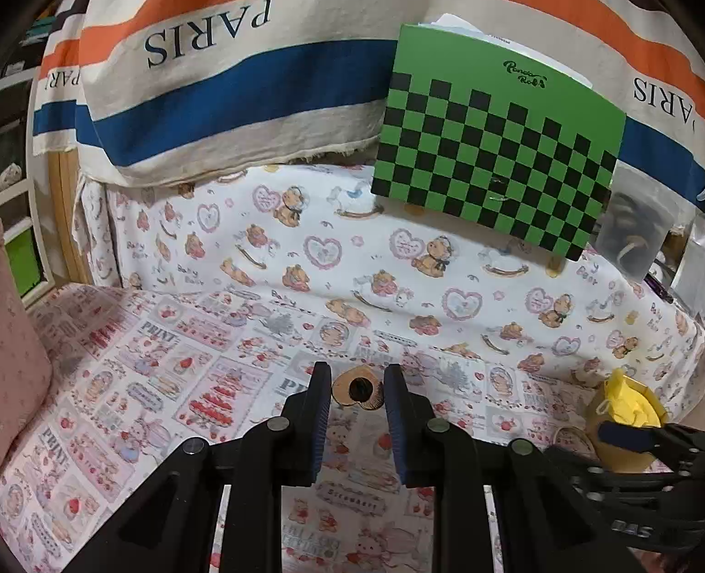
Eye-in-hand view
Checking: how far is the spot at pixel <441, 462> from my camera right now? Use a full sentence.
Looking through the camera, the spot at pixel <441, 462> is about 6.1 cm away.
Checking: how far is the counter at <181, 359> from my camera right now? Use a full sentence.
Looking through the camera, the counter at <181, 359> is about 20.9 cm away.
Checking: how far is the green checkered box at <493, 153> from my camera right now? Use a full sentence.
Looking through the camera, the green checkered box at <493, 153> is about 15.5 cm away.
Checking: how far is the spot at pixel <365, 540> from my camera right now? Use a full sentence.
Looking through the camera, the spot at pixel <365, 540> is about 11.2 cm away.
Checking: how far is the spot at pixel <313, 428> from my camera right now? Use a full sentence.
Looking through the camera, the spot at pixel <313, 428> is about 7.4 cm away.
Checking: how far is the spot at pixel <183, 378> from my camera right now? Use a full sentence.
Looking through the camera, the spot at pixel <183, 378> is about 19.2 cm away.
